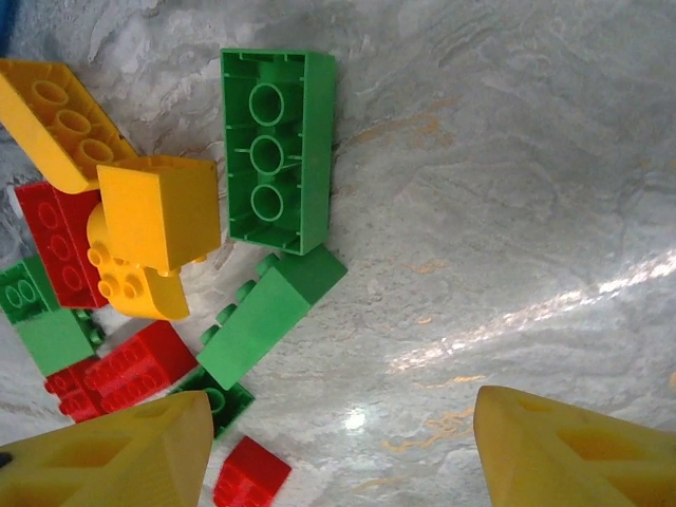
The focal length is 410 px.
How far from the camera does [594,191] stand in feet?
0.393

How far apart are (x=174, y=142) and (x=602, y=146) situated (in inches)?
6.25

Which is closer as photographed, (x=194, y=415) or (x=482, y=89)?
(x=194, y=415)

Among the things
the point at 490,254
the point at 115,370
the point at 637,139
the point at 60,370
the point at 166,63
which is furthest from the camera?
the point at 60,370

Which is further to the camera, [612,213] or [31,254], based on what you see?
[31,254]

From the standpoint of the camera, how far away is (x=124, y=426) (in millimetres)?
73

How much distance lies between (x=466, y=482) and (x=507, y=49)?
16.6 centimetres

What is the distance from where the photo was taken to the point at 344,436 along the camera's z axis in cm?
19.4

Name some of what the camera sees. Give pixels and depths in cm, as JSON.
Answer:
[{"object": "long green brick", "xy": [277, 149], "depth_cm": 14.3}]

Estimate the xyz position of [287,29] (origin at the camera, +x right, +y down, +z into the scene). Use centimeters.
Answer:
(-1.8, -7.7, 14.1)

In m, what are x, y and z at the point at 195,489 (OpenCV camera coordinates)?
(-0.030, 0.050, 0.086)

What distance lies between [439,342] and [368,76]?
9.9 centimetres

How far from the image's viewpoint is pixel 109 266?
19.3cm

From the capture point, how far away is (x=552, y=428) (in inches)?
2.77

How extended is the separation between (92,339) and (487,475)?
0.230 metres

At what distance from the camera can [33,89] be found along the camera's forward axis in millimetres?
169

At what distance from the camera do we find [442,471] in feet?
0.581

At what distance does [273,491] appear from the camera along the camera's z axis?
0.671 ft
